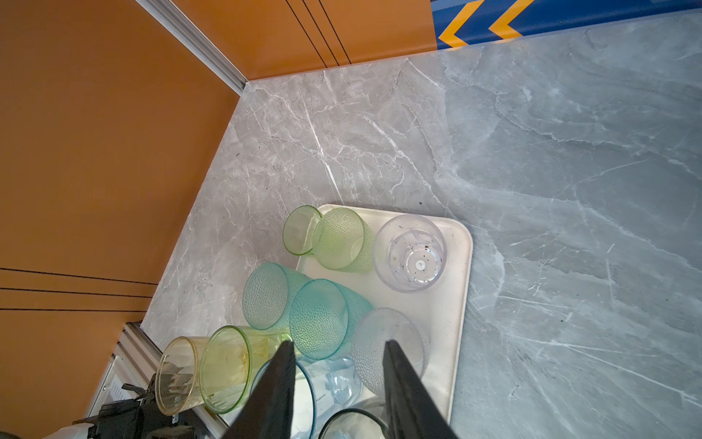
How far is the cream tray at pixel (x=455, y=304) from me, looking through this camera?
A: 0.200 m
B: 0.315 m
C: 0.495 m
D: 0.127 m
=> B: 0.315 m
Say how far pixel (x=377, y=342) is from the cream tray at pixel (x=455, y=304).
A: 0.127 m
B: 0.269 m
=> A: 0.127 m
Which is closer to the camera if you compare pixel (x=158, y=51) and pixel (x=596, y=178)?
A: pixel (x=158, y=51)
B: pixel (x=596, y=178)
=> B: pixel (x=596, y=178)
the depth at pixel (x=425, y=416)?
A: 0.010 m
B: 0.061 m
C: 0.034 m
D: 0.019 m
=> B: 0.061 m
Which is the far one, pixel (x=430, y=112) or pixel (x=466, y=416)?
A: pixel (x=466, y=416)
B: pixel (x=430, y=112)
=> B: pixel (x=430, y=112)
how far apart pixel (x=430, y=112) and pixel (x=567, y=296)
A: 0.310 m
B: 0.562 m
=> A: 0.310 m
